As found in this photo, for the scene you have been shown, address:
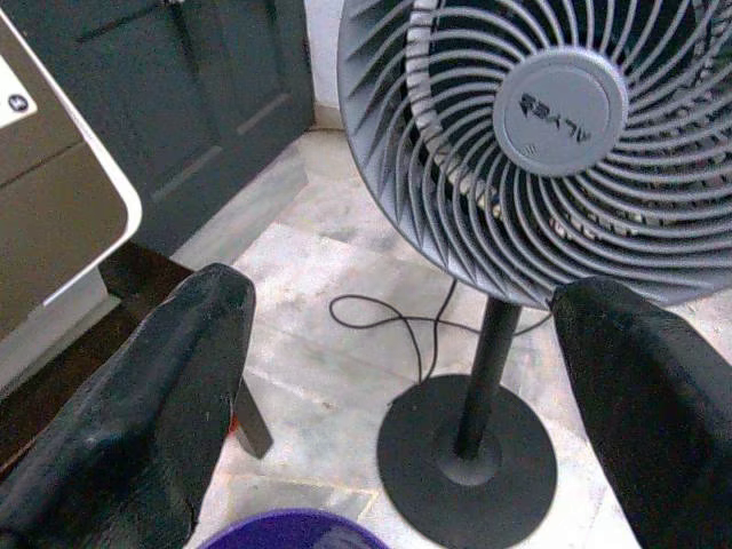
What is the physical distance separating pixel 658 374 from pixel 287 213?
1.160 meters

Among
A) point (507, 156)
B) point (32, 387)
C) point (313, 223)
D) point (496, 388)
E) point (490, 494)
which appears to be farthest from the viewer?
point (313, 223)

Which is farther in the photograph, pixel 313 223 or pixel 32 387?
pixel 313 223

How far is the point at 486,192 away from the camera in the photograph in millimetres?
275

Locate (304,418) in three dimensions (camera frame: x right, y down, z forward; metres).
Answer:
(-0.111, 0.264, 0.833)

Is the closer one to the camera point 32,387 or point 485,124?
point 485,124

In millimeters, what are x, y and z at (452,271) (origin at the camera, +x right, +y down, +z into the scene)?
(56, 1, 306)

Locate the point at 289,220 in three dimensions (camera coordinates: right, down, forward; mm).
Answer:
(-194, -127, 1173)

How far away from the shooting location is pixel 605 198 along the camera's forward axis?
237 mm

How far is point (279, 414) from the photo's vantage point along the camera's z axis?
2.754ft

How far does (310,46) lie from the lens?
51.25 inches

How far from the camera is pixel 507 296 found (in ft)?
0.967

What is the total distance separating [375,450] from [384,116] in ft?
2.126

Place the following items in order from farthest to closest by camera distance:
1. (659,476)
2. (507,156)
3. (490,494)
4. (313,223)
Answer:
(313,223), (490,494), (507,156), (659,476)

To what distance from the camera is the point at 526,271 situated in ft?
0.927

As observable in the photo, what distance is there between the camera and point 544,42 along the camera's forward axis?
8.32 inches

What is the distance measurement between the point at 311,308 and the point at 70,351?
0.575 metres

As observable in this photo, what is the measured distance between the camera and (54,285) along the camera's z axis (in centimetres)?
35.4

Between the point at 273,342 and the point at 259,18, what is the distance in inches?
30.61

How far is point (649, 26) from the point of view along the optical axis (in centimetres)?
19.0

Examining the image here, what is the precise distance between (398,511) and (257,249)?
0.653 meters

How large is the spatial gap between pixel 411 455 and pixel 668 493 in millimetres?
750

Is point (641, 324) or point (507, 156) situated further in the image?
point (507, 156)
